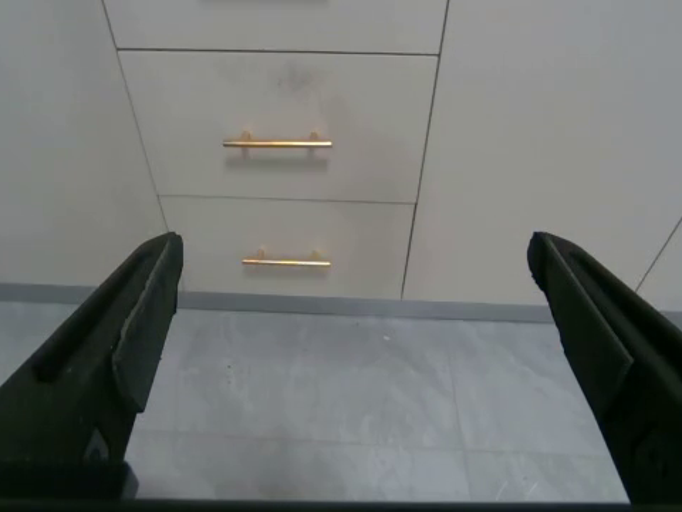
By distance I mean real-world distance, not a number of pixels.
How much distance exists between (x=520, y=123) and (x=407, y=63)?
6.98 inches

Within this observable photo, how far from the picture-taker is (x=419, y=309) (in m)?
0.924

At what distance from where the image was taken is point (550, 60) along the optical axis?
0.565 metres

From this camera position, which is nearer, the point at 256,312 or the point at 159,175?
the point at 159,175

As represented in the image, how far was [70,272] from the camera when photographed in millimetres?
840

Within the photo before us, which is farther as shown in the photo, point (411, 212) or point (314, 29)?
point (411, 212)

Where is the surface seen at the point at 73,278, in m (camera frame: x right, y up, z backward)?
(-0.502, -0.042, -0.848)

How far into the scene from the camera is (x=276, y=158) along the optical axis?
656 millimetres

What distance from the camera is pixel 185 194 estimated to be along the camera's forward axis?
2.297 ft

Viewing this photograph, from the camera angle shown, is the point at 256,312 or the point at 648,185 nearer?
the point at 648,185

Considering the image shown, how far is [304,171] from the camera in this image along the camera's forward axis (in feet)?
2.199

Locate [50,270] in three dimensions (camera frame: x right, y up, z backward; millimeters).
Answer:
(-540, -28, -840)

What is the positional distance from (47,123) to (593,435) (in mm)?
975

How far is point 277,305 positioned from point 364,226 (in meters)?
0.287

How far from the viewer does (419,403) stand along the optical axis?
2.667ft

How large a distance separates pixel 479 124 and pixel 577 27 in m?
0.150

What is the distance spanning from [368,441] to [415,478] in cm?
9.1

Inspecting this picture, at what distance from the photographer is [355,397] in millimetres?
816

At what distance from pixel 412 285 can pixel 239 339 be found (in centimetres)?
34.6

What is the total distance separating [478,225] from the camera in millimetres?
742

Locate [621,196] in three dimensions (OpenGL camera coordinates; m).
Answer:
(0.423, 0.089, -0.712)
